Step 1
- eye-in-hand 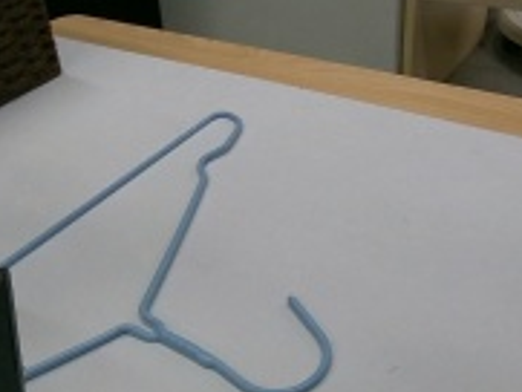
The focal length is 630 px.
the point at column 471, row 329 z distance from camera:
29cm
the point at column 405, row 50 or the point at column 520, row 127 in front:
the point at column 520, row 127
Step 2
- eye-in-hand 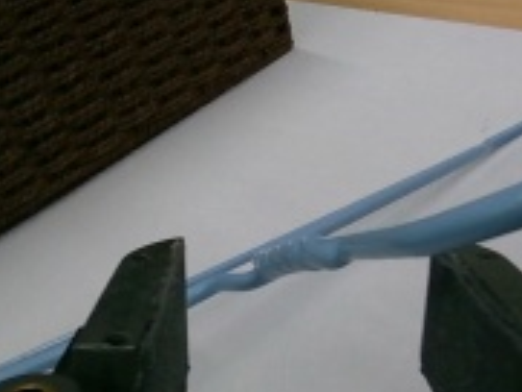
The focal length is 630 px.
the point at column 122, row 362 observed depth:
7cm
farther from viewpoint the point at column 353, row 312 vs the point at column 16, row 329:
the point at column 16, row 329
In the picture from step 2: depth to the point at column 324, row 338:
23cm
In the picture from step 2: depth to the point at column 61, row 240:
32cm
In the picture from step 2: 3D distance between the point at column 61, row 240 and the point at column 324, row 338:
16cm
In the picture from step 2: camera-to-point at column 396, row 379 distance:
21cm
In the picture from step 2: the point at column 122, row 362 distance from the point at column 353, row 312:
17cm
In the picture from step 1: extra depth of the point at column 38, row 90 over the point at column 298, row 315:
25cm
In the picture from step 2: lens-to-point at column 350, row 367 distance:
21cm
